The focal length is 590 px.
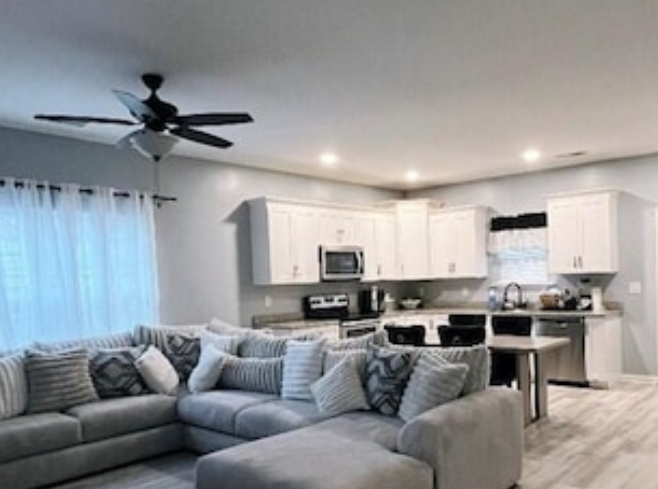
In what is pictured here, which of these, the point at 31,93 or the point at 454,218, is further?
the point at 454,218

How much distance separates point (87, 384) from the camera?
4.69m

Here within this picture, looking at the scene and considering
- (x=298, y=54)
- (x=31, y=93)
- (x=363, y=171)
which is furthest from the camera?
(x=363, y=171)

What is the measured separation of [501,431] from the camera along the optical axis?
3.23 meters

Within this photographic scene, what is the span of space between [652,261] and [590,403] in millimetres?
1955

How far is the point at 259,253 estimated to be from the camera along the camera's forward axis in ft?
22.0

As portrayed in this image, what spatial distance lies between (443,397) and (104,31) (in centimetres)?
267

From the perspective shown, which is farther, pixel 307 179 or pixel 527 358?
pixel 307 179

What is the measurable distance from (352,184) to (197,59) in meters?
4.55

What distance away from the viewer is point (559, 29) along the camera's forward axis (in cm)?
317

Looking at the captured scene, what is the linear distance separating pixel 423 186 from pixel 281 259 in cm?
277

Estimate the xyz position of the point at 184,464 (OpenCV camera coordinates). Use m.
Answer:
(-1.06, 1.67, 4.43)

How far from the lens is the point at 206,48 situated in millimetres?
3563

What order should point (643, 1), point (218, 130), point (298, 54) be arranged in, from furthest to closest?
1. point (218, 130)
2. point (298, 54)
3. point (643, 1)

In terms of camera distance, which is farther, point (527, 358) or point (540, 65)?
point (527, 358)

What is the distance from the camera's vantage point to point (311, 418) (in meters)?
3.87

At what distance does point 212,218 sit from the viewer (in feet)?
21.6

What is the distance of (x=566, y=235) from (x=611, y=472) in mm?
3783

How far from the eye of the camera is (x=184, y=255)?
249 inches

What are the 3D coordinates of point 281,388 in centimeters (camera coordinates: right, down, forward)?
(-35, 116, 460)

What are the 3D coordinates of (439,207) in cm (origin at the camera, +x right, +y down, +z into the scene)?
(156, -47, 805)

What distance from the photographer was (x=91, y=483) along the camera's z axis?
13.5 feet

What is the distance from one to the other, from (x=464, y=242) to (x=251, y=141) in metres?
3.34
